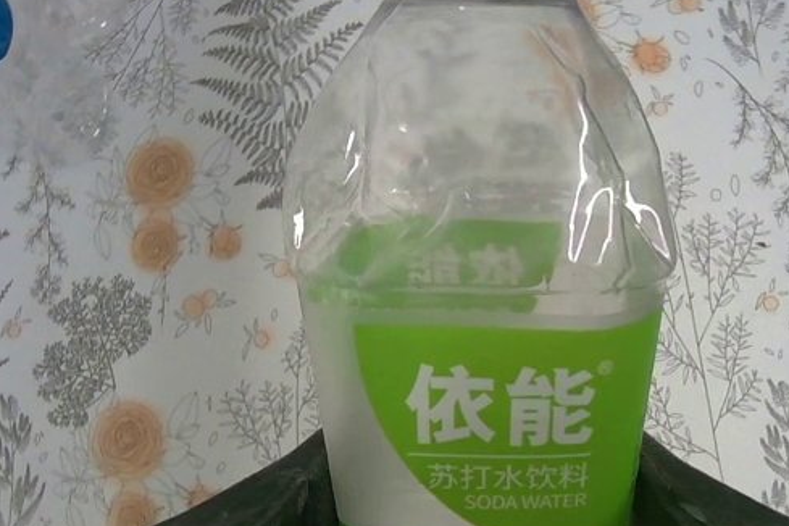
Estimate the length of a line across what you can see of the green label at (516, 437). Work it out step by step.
Real size: about 3.7 cm
Edge pixels: (392, 443), (639, 433)
Size in the image = sqrt((639 - 392)^2 + (443 - 433)^2) = 247 px
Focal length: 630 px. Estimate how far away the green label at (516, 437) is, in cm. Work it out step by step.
Depth = focal length * real size / size in the image = 630 * 3.7 / 247 = 9.4 cm
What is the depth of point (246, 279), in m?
0.338
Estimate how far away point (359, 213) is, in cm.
8.9
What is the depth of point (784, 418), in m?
0.312
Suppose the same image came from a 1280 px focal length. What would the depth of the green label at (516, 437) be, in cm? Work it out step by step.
Depth = focal length * real size / size in the image = 1280 * 3.7 / 247 = 19.2 cm
